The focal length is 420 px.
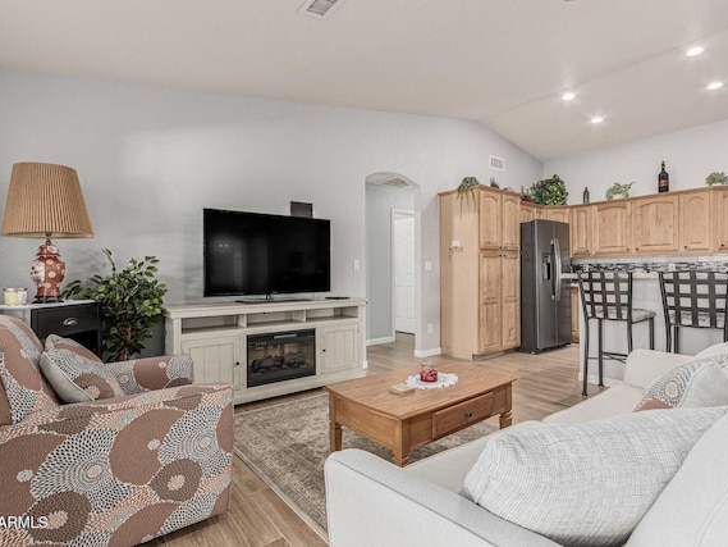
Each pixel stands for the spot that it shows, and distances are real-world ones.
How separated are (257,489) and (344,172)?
11.1 ft

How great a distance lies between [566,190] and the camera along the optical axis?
266 inches

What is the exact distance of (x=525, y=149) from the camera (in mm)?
6633

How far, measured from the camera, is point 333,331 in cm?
401

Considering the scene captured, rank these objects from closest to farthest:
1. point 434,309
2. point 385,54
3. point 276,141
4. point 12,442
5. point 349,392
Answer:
1. point 12,442
2. point 349,392
3. point 385,54
4. point 276,141
5. point 434,309

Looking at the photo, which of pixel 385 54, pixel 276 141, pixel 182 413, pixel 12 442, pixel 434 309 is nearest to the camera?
pixel 12 442

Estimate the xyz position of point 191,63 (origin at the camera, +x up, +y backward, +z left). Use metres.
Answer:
(1.65, -3.33, 1.35)

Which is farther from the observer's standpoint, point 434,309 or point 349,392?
point 434,309

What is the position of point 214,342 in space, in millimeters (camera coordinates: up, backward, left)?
(-546, -3353, 1181)

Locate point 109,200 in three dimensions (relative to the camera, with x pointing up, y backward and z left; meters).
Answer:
(0.59, -3.46, 2.07)

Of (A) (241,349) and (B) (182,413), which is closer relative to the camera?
(B) (182,413)

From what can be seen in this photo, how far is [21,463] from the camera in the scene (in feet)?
4.45

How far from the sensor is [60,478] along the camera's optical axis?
55.8 inches

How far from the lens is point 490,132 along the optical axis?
6058 mm

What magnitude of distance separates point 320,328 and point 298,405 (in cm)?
74

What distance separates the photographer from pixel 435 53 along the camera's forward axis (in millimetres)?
3538

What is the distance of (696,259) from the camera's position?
5487 mm

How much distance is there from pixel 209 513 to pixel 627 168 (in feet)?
22.1

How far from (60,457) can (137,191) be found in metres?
2.67

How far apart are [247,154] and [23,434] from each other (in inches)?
126

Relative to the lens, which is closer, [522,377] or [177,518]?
[177,518]

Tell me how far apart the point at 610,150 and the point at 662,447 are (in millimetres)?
6728

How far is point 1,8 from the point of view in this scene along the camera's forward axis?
8.15 feet
